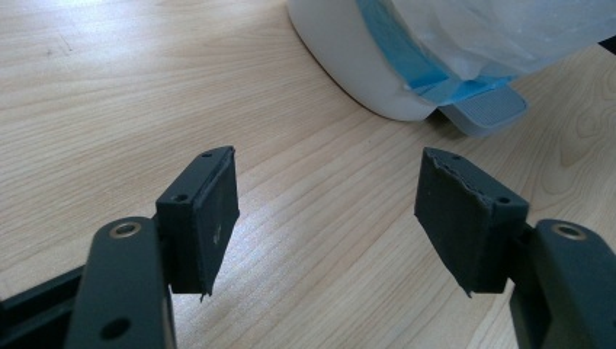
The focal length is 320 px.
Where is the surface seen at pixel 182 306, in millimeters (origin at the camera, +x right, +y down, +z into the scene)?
(-54, 57, 135)

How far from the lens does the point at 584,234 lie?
68 millimetres

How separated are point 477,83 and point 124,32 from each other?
0.809 feet

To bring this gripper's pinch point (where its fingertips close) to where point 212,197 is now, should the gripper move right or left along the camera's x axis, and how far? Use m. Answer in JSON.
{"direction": "left", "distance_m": 0.036}

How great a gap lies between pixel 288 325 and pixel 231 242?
4.7cm

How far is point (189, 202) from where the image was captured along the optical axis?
0.07 m

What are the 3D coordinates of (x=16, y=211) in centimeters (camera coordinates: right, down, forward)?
(-13.0, 1.6, 13.9)

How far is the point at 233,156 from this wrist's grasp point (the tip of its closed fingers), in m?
0.04

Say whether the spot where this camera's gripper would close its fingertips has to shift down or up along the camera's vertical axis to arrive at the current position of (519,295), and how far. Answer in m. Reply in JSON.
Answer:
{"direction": "down", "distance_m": 0.026}

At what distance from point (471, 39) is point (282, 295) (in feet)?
0.50

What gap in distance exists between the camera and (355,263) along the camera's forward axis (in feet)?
0.54

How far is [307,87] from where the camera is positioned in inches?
9.02

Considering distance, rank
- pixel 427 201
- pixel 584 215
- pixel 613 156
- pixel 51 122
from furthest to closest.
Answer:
pixel 613 156 → pixel 584 215 → pixel 51 122 → pixel 427 201

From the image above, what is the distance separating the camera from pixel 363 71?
0.21m

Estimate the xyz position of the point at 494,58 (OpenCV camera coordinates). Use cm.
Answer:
(9.9, -6.2, 16.6)

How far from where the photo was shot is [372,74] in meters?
0.21

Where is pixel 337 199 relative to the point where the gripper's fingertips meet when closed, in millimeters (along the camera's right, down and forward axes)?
(7, 13, 72)

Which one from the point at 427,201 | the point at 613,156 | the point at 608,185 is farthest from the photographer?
the point at 613,156

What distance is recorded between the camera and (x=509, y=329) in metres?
0.17

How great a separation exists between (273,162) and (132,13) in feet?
0.52

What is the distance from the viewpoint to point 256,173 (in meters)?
0.18

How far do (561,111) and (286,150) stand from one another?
0.917 feet

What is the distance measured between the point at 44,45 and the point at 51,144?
7.8cm

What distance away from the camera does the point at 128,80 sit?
0.634 ft

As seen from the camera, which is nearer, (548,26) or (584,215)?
(548,26)

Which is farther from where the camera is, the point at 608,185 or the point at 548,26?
the point at 608,185

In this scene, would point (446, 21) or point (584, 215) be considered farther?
point (584, 215)
